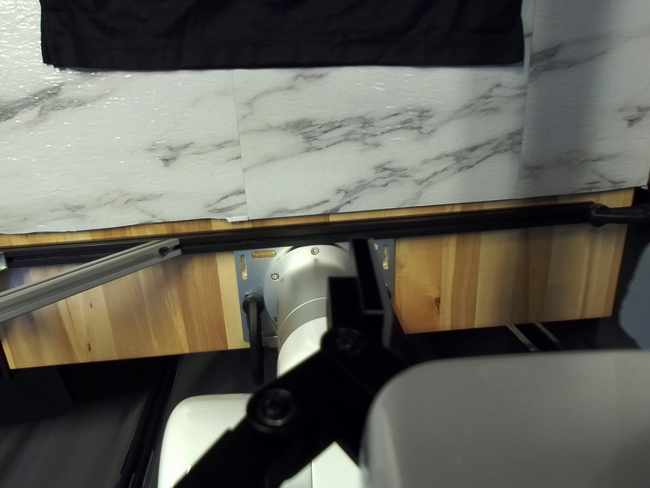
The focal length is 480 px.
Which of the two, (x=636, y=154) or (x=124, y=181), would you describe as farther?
(x=636, y=154)

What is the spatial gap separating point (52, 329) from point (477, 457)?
609mm

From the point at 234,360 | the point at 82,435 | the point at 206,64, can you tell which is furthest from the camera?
the point at 234,360

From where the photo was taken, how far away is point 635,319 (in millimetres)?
150

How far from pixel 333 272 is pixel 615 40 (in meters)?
0.376

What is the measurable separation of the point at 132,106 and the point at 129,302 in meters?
0.228

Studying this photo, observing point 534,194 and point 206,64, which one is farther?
point 534,194

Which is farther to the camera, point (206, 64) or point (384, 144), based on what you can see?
point (384, 144)

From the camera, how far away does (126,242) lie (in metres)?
0.521

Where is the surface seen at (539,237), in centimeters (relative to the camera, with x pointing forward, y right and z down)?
(57.8, 25.5, -0.8)

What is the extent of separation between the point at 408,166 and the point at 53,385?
2.264 feet

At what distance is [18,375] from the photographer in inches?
30.46

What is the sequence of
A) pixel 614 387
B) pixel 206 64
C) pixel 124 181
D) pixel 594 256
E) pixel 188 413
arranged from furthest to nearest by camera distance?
1. pixel 594 256
2. pixel 124 181
3. pixel 206 64
4. pixel 188 413
5. pixel 614 387

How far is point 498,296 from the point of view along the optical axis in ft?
1.971

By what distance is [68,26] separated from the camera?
0.440m

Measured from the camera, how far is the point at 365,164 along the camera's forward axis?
52.3cm

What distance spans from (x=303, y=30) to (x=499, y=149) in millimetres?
246

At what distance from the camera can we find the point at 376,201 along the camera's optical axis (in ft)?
1.770

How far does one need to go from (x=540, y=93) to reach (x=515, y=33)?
69 millimetres

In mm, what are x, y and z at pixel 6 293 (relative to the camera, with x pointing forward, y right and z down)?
(401, -277, 43)

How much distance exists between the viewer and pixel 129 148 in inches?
19.26

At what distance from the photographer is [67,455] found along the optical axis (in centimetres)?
86.9

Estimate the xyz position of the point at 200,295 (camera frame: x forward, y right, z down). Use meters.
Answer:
(0.564, -0.150, 0.062)
